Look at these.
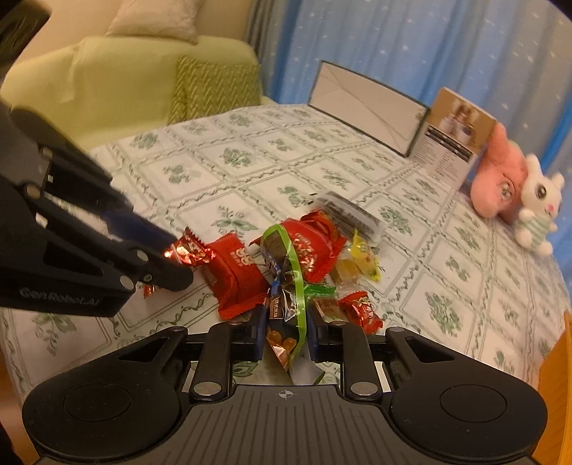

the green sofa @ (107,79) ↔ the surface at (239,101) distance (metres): 0.607
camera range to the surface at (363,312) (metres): 0.181
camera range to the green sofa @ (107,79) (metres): 0.729
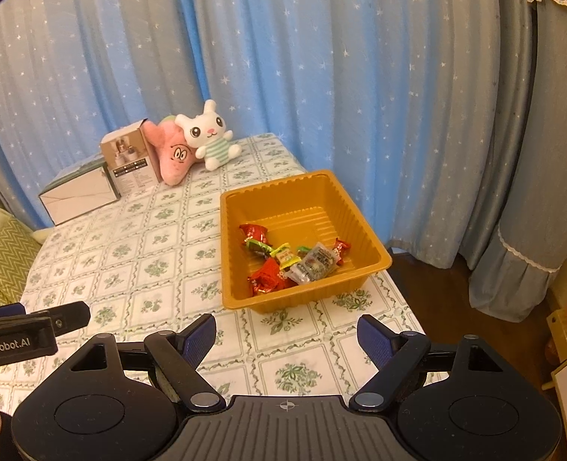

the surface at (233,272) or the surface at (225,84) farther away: surface at (225,84)
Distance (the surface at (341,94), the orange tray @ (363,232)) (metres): 0.687
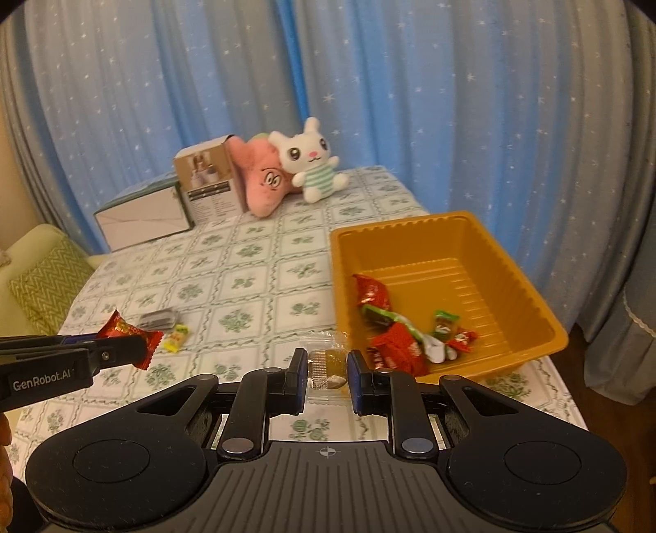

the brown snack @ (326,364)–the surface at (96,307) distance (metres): 0.609
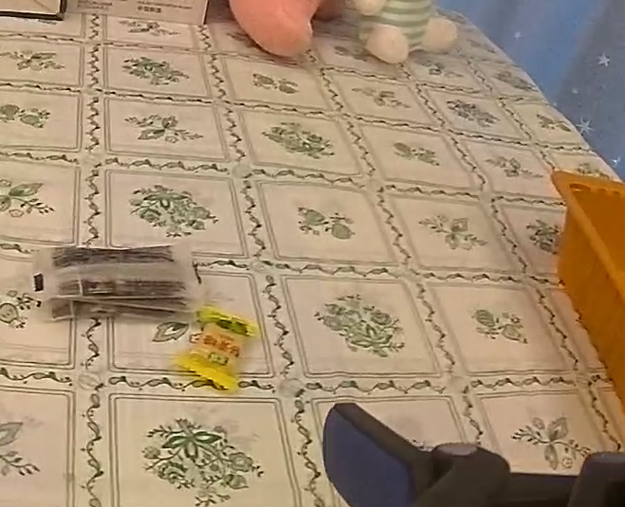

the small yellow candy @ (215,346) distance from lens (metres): 0.347
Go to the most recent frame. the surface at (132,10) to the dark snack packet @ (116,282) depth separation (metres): 0.270
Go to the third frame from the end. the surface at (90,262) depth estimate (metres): 0.531
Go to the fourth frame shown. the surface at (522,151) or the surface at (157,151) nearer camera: surface at (157,151)
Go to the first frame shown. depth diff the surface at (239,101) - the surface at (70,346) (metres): 0.956
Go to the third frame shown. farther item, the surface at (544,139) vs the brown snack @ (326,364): surface at (544,139)
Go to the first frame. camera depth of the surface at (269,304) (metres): 0.137
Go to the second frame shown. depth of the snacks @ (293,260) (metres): 0.390
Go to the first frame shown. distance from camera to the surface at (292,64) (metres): 1.102
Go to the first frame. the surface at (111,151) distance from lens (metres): 0.281
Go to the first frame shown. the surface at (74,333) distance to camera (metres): 0.131
